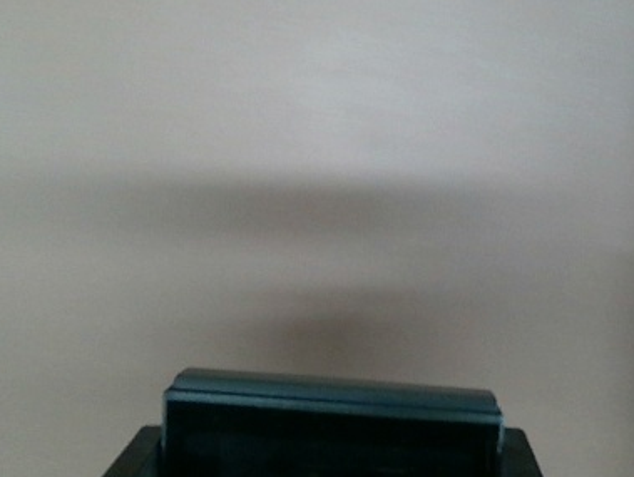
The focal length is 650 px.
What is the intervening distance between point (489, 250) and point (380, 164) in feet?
0.24

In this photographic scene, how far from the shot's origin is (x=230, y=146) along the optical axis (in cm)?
34.2

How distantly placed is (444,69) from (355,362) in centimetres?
16.4

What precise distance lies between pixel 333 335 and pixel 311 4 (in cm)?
17.5

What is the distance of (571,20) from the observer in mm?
320

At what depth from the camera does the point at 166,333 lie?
0.36 metres

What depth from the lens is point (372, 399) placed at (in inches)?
5.54

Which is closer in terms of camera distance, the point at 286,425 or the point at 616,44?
the point at 286,425

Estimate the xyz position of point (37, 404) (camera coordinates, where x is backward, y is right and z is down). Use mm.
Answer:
(-371, -152, 90)

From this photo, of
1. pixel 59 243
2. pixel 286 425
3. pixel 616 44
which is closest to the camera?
pixel 286 425

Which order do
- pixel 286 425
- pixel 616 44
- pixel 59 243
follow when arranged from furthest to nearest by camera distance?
pixel 59 243 → pixel 616 44 → pixel 286 425

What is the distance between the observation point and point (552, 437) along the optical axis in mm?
354

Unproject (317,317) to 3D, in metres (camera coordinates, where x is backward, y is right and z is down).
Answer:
(-0.353, 0.001, 0.042)

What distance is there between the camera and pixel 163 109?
342 millimetres

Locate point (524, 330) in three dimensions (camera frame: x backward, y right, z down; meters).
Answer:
(-0.346, 0.113, 0.050)

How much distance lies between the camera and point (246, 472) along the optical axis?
0.469 ft

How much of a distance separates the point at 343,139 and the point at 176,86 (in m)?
0.09

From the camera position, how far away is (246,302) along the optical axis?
354 millimetres

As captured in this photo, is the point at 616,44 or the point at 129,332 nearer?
the point at 616,44

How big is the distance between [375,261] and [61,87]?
187 mm

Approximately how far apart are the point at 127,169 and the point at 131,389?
4.70 inches

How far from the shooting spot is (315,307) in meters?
0.35

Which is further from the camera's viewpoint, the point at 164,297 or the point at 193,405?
the point at 164,297
